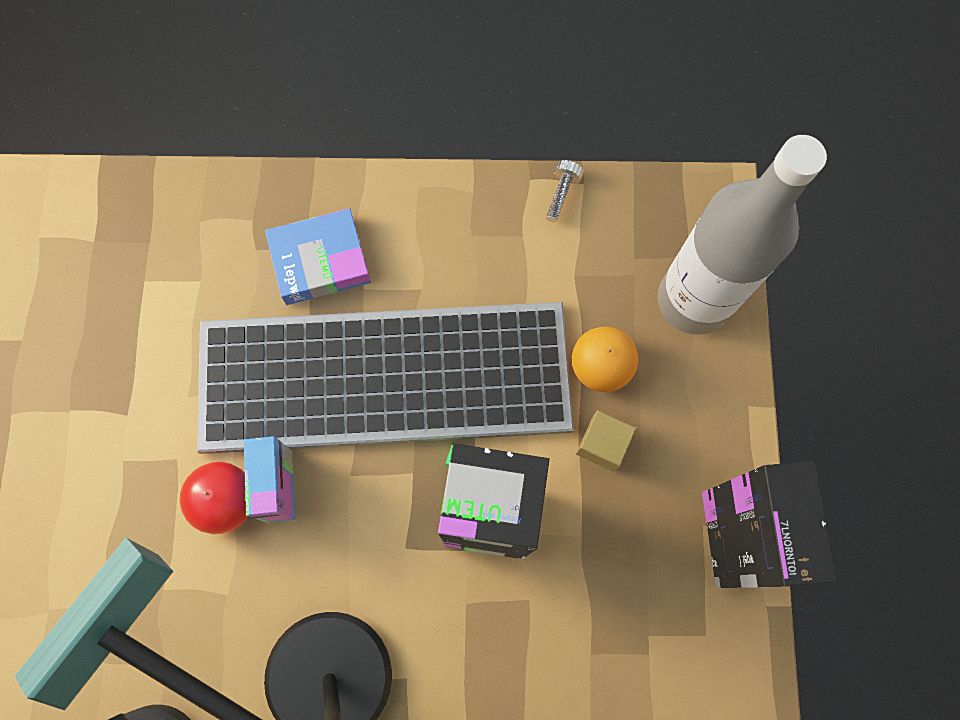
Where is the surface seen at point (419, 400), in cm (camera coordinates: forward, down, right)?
(84.0, 3.9, -5.8)

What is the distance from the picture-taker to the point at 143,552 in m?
0.49

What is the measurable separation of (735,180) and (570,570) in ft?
1.44

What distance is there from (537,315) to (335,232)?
21.7cm

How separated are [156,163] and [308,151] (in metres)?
0.82

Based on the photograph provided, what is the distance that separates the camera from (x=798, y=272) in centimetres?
166.4

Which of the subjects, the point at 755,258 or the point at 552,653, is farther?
the point at 552,653

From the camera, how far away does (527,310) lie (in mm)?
868

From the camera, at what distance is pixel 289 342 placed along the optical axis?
2.811 feet

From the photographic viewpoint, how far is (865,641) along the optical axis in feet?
4.90

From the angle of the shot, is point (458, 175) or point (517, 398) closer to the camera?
point (517, 398)

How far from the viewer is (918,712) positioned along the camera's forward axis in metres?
1.47

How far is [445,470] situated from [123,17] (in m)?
1.43

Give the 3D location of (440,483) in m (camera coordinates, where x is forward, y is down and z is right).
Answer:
(0.837, 0.118, -0.038)

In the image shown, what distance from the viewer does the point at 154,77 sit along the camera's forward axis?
5.766 ft

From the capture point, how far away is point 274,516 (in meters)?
0.78

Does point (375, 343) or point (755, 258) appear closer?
point (755, 258)
